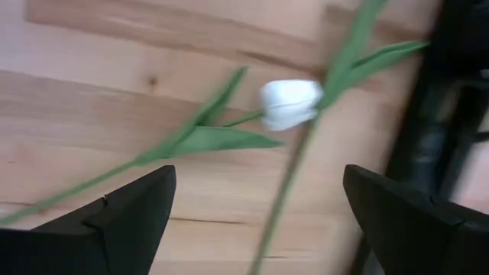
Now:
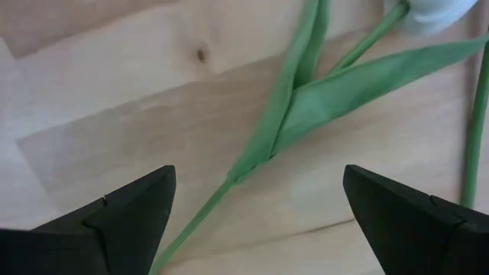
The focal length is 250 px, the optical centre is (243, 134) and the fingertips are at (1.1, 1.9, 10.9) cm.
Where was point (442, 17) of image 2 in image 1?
[275, 124]
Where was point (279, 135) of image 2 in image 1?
[175, 146]
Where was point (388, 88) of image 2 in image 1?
[236, 147]
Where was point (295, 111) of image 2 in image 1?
[191, 137]
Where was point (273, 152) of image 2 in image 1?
[168, 155]
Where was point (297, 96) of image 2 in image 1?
[195, 130]
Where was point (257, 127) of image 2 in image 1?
[168, 137]
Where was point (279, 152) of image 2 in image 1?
[173, 156]
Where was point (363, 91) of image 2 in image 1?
[225, 142]
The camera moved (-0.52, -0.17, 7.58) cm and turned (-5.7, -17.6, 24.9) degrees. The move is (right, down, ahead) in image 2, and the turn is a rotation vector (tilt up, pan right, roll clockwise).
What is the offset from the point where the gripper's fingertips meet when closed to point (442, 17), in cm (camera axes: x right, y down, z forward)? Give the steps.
Match in image 1: (275, 124)
Lens distortion: small
Without the rotation = (275, 124) rotated by (5.7, 17.6, -24.9) degrees = (343, 66)
Shift in x = 343 - 442 = -99 px
Pixels from centre = 343 - 243 = 100 px
Depth = (focal length · move right - pixels from centre · move ahead) / shift = (250 · (-0.52) - 100 · 7.58) / (-99) = (-130 - 758) / (-99) = -888 / (-99) = 9.0 cm
Right of the camera ≈ 7.3 cm
Down from the camera ≈ -4.3 cm
From the fingertips = (right, down, depth) - fingertips = (7.3, -4.3, 9.0) - (1.1, 1.9, 10.9) = (6.2, -6.2, -1.9) cm
Between the fingers? no
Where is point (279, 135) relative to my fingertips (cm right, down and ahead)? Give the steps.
Match in image 1: (175, 146)
Lens distortion: small
Without the rotation = (175, 146) rotated by (5.7, 17.6, -24.9) degrees = (257, 132)
Shift in x = 257 - 279 = -22 px
Pixels from centre = 257 - 243 = 14 px
Depth = (focal length · move right - pixels from centre · move ahead) / shift = (250 · (-0.52) - 14 · 7.58) / (-22) = (-130 - 106.12) / (-22) = -236.12 / (-22) = 10.7 cm
Right of the camera = (x - centre x) · depth / focal length = (279 - 243) · 10.7 / 250 = 1.5 cm
Down from the camera = (y - centre y) · depth / focal length = (135 - 134) · 10.7 / 250 = 0.0 cm
From the fingertips = (right, down, depth) - fingertips = (1.5, 0.0, 10.7) - (1.1, 1.9, 10.9) = (0.4, -1.9, -0.2) cm
Between the fingers? maybe
